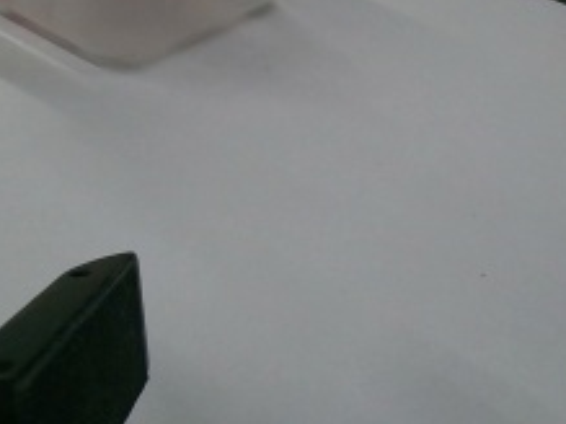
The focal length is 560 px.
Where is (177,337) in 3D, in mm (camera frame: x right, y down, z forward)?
(-29, 35, 157)

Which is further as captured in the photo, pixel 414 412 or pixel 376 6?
pixel 376 6

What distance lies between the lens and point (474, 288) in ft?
0.612

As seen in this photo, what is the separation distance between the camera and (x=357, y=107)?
26.0cm

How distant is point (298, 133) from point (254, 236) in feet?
0.215

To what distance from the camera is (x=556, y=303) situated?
18.6 centimetres

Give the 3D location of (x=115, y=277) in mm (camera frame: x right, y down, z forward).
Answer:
(-25, 10, 87)

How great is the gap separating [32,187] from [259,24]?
0.162m

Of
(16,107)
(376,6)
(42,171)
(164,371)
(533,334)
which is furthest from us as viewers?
(376,6)

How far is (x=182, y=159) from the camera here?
215mm

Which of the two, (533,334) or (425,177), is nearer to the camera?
(533,334)

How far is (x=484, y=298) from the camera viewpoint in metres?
0.184

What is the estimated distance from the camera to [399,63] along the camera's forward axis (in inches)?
11.72

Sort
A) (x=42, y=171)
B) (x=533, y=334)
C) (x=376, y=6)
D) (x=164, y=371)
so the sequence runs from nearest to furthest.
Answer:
1. (x=164, y=371)
2. (x=533, y=334)
3. (x=42, y=171)
4. (x=376, y=6)

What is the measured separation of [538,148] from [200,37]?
0.564ft

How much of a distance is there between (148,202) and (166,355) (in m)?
0.061

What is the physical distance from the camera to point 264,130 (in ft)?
0.773

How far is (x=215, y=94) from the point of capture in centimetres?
25.0

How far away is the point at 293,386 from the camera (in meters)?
0.150

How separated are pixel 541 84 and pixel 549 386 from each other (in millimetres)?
201

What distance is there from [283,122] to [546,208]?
11.6 centimetres

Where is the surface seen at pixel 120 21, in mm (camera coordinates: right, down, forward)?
(-65, -76, 234)
